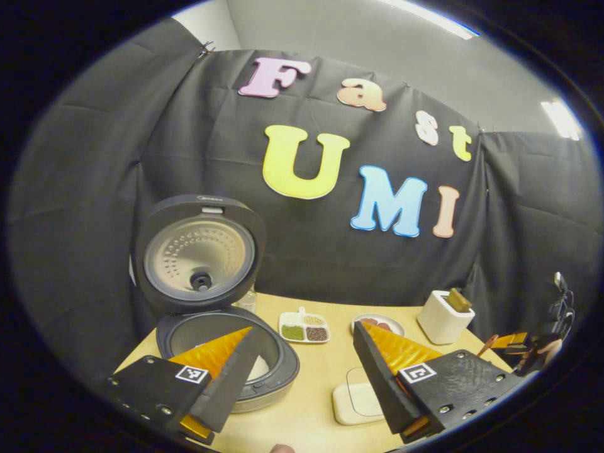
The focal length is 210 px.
what is distance of the rice cooker at pixel (279, 375) to the camera
(Unit: centimeters) No need to be exact.
roughly 24 cm

Camera-to-spot at (282, 245) range (centimeters)? No need to be exact.
roughly 80 cm

What is the distance between the spot at (282, 245) and the rice cooker at pixel (279, 375), measured point to point (centimeters)? No need to be exact.
roughly 59 cm

Who is nearer to the camera, the spot at (289, 383) or the spot at (284, 143)?
the spot at (289, 383)

Estimate depth: the spot at (398, 176). (Unit: centimeters) No need to be exact.
roughly 83 cm

Which object, the spot at (386, 363) or the spot at (136, 217), has more distance to the camera?
the spot at (136, 217)

